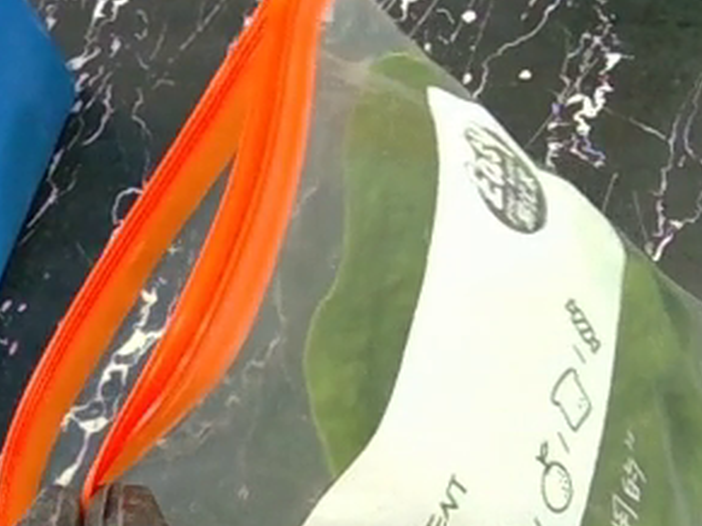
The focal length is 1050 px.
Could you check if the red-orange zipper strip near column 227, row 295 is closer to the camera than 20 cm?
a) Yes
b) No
a)

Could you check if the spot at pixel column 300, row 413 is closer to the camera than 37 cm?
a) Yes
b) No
a)

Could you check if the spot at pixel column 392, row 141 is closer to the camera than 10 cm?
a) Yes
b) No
b)

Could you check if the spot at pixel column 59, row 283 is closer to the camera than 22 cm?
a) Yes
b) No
b)

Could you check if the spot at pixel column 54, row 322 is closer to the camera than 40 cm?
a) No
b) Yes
a)

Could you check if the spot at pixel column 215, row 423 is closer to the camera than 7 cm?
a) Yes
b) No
b)

